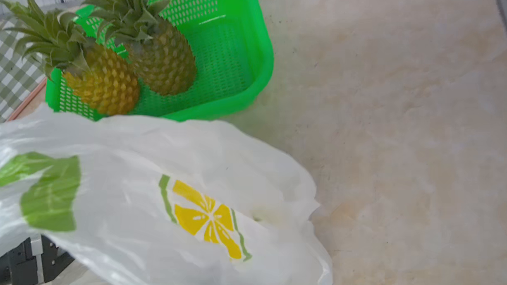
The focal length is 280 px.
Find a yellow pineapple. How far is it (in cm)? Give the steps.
Location: (133, 24)
Opposite edges: (116, 44), (160, 0)
Apparent span = √((160 - 116)² + (44 - 0)²) = 62 px
Physical span ≈ 8.5 cm
Depth = focal length · physical span / apparent span = 280 · 8.5 / 62 = 38.4 cm
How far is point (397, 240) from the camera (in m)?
0.36
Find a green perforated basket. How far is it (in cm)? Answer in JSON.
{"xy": [214, 10], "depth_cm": 51.4}
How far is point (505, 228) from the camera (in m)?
0.33
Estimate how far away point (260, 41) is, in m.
0.39
